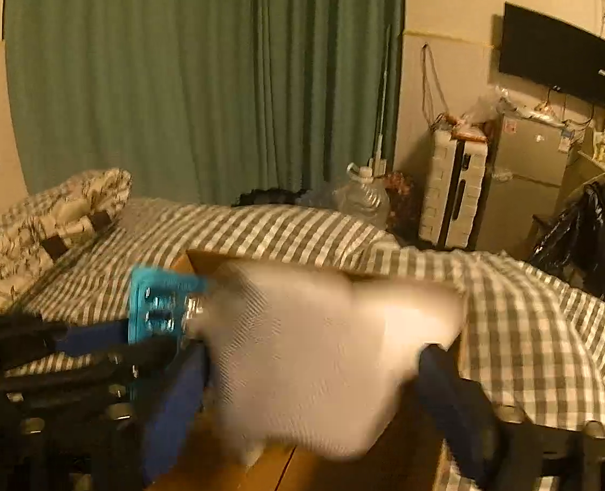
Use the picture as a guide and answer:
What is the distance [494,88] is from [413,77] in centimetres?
47.1

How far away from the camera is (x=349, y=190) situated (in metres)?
1.481

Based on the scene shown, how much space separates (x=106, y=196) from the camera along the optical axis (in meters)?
0.487

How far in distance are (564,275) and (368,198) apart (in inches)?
35.04

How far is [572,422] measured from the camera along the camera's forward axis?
15.8cm

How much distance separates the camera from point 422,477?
135 millimetres

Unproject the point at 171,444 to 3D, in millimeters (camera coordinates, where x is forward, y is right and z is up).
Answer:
(80, -39, -58)

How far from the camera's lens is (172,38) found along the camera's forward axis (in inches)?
46.15

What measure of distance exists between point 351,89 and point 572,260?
156.6 cm

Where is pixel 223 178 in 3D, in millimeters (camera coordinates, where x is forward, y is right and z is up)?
(1873, -461, 387)

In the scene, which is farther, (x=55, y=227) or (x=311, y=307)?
(x=55, y=227)

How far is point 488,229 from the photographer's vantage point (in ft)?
4.966

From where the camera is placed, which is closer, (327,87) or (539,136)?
(539,136)

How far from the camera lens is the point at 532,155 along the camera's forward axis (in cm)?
127.5

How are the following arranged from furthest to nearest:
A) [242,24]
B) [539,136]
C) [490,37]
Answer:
[242,24] → [490,37] → [539,136]

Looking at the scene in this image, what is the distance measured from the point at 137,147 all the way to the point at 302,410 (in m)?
1.333

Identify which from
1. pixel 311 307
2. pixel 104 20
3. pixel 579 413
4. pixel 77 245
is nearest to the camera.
pixel 311 307

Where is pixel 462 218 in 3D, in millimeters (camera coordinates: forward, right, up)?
(1514, 789, 140)

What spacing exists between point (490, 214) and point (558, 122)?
2.138 feet

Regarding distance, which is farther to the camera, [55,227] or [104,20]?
[104,20]

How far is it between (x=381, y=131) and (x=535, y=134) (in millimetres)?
939

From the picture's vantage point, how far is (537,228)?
111.1cm

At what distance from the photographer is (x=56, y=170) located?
84.8 centimetres
